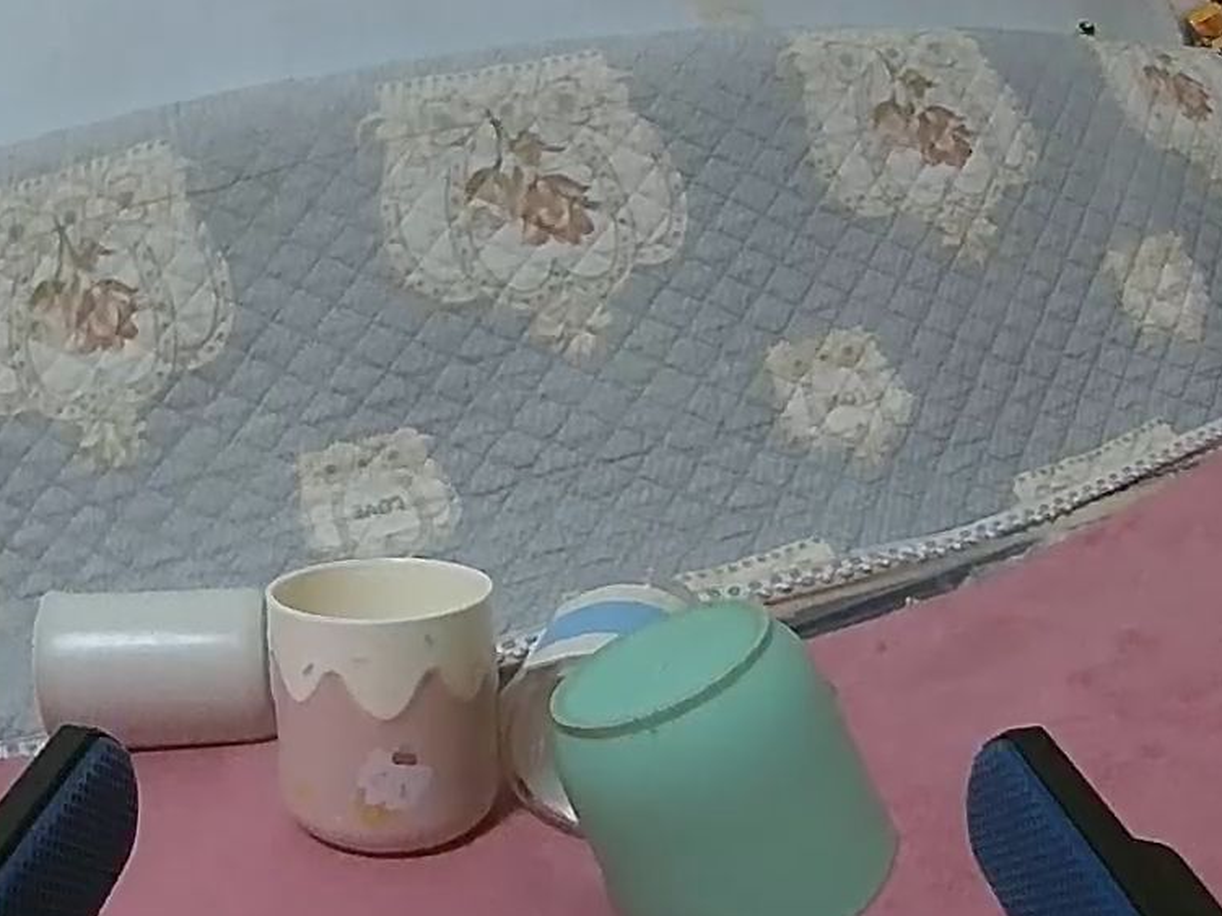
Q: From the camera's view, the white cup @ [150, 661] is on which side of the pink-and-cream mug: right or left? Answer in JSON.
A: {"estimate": "left"}
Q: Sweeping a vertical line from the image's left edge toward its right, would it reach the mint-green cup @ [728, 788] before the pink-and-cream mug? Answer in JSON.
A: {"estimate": "no"}
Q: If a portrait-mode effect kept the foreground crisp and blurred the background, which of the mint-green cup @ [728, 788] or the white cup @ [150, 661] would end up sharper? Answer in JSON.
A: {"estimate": "the mint-green cup"}
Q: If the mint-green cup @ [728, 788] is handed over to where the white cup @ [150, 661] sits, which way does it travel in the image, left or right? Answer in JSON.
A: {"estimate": "left"}
